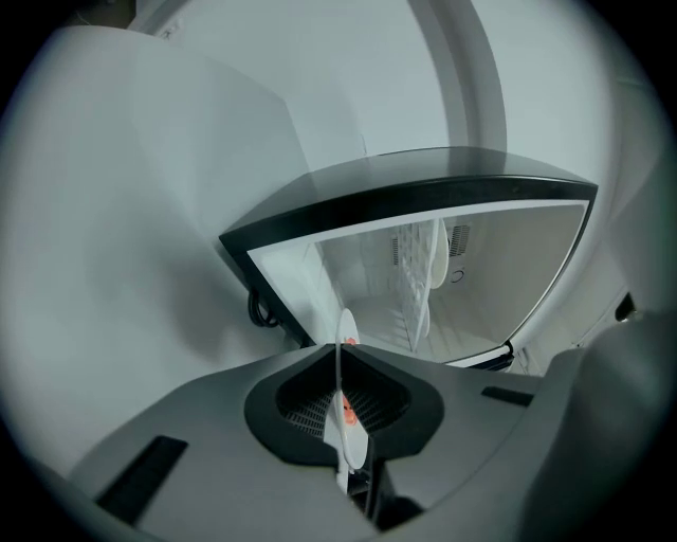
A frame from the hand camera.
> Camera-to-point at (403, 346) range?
about 35.7 centimeters
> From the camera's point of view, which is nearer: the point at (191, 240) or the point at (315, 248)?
the point at (191, 240)
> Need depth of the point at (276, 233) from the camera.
about 12.1 centimeters
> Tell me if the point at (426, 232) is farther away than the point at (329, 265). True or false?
false
